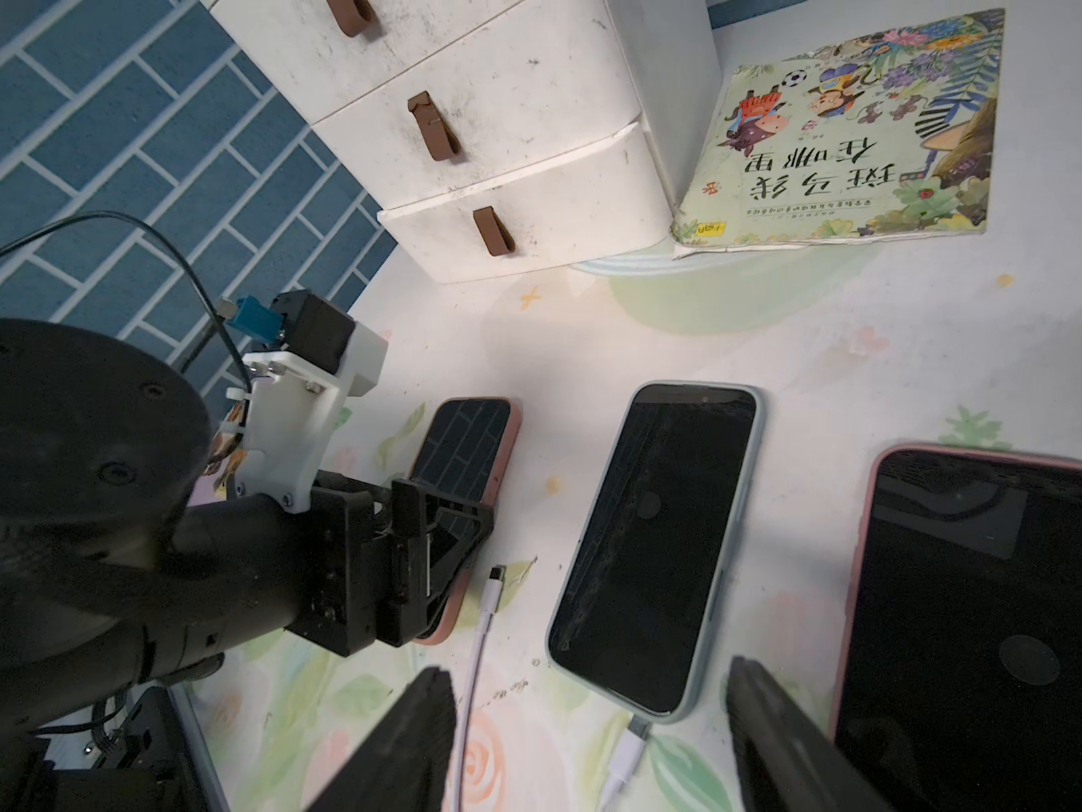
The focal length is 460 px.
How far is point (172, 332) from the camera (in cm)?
48.3
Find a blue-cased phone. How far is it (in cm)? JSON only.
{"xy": [653, 541], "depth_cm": 22.2}
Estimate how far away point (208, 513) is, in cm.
16.0
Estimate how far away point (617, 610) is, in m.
0.213
